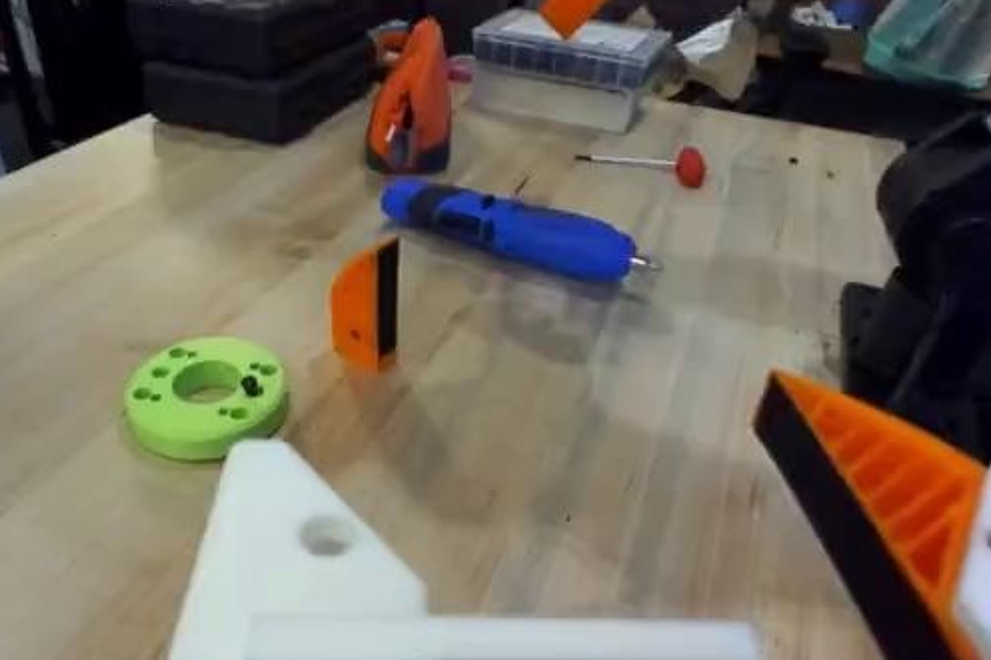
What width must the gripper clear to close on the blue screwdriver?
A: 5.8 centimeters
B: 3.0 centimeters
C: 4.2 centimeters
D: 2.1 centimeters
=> C
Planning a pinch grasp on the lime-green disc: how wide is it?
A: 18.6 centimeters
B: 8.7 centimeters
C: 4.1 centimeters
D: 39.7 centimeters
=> B
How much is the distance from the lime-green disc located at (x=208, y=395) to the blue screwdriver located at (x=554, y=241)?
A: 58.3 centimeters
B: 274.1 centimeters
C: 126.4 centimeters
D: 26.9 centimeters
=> D
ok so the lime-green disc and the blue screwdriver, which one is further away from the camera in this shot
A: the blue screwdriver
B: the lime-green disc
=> A
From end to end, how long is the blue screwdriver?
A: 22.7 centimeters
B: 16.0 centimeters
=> A
